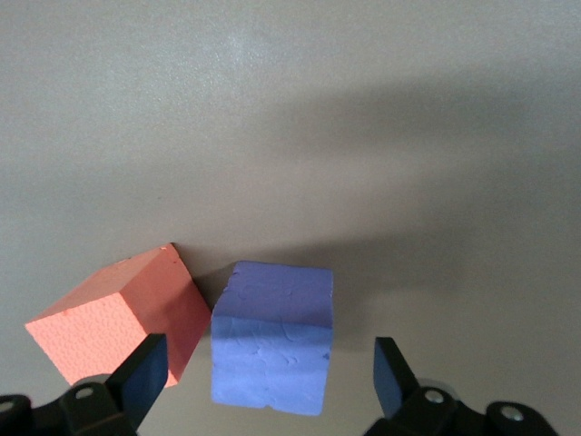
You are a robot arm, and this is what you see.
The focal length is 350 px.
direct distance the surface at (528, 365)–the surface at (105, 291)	26.7 cm
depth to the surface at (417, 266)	21.6 cm
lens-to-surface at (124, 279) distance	18.4 cm
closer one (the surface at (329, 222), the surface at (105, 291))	the surface at (105, 291)
